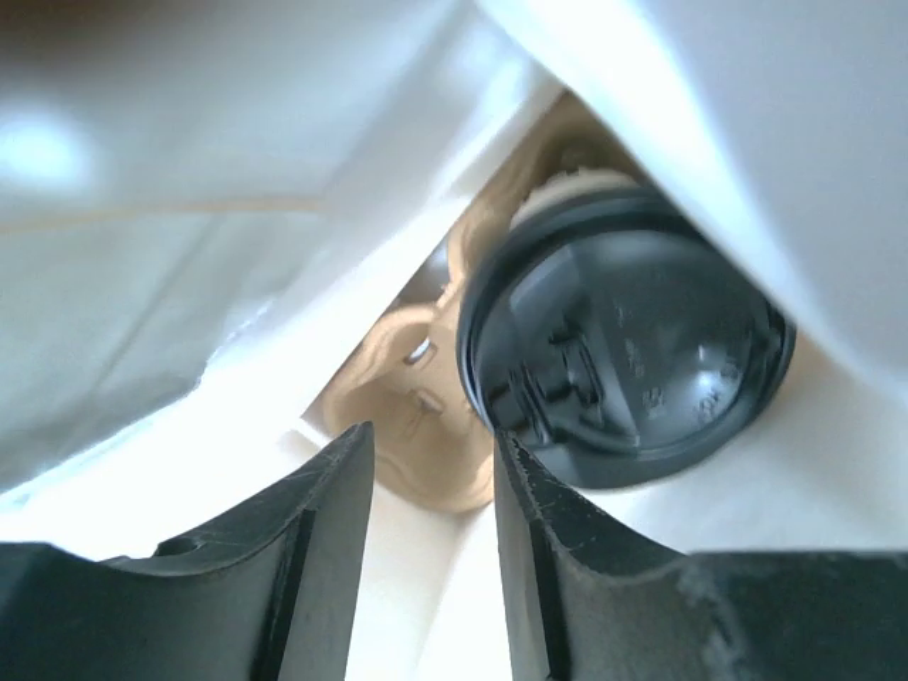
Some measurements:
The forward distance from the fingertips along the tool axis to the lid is 1.5 cm.
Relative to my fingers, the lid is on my right.
